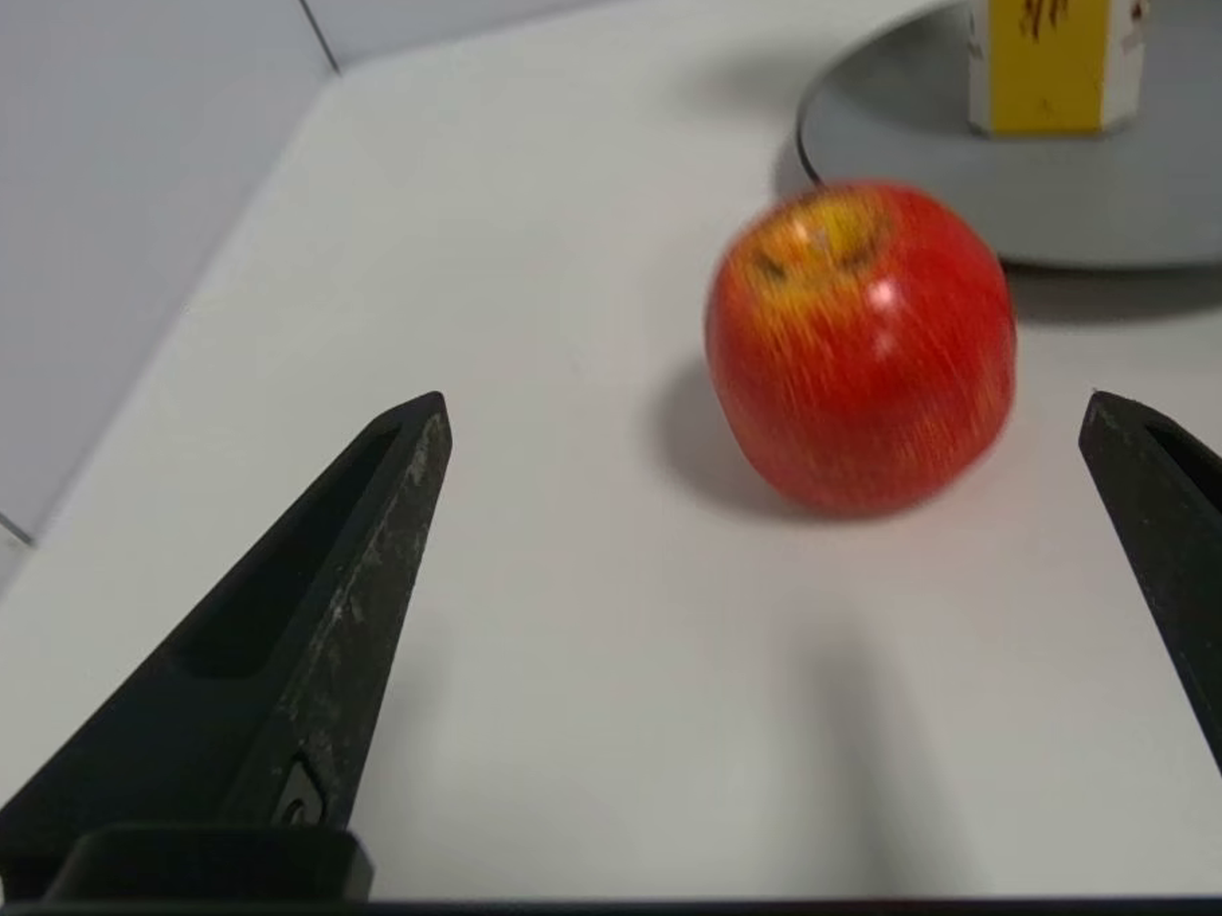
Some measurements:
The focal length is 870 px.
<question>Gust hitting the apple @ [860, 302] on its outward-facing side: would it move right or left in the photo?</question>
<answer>left</answer>
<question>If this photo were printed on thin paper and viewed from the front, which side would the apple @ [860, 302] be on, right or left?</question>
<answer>right</answer>
